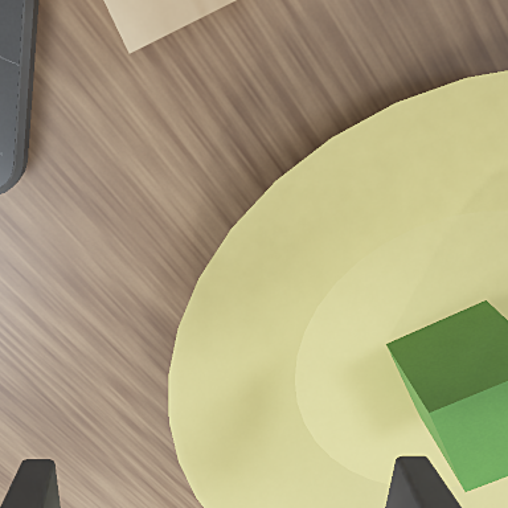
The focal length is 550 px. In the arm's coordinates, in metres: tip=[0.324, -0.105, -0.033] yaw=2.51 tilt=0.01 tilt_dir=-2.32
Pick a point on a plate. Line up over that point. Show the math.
Plate: pixel (345, 290)
Where the gripper would land: (212, 369)
Gap right in the picture ≈ 0.040 m
Gap up in the picture ≈ 0.020 m
Picture right, in the arm's axes = (cos(yaw), sin(yaw)) = (cos(2.51), sin(2.51)) = (-0.807, 0.590)
Picture up, in the arm's axes = (-sin(yaw), cos(yaw)) = (-0.590, -0.807)
Move = gap right × picture right + gap up × picture up = 0.040 × (-0.807, 0.590) + 0.020 × (-0.590, -0.807) = (-0.044, 0.007) m
Target = tip + move = (0.324, -0.105) + (-0.044, 0.007) = (0.280, -0.098) m
Length of the move = √((-0.044)² + 0.007²) = 0.045 m
Lined up before moving (within 0.02 m)? 0.045 ≥ 0.02, so no
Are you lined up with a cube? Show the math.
Cube: pixel (470, 390)
Where the gripper would land: (212, 369)
Gap right in the picture ≈ 0.064 m
Gap up in the picture ≈ 0.007 m, ignoring height (the point only appears below the landing spot because of the viewpoint)
Picture right, in the arm's axes = (cos(yaw), sin(yaw)) = (cos(2.51), sin(2.51)) = (-0.807, 0.590)
Picture up, in the arm's axes = (-sin(yaw), cos(yaw)) = (-0.590, -0.807)
Move = gap right × picture right + gap up × picture up = 0.064 × (-0.807, 0.590) + 0.007 × (-0.590, -0.807) = (-0.056, 0.032) m
Target = tip + move = (0.324, -0.105) + (-0.056, 0.032) = (0.268, -0.073) m
Length of the move = √((-0.056)² + 0.032²) = 0.064 m
Lined up (within 0.02 m)? 0.064 ≥ 0.02, so no
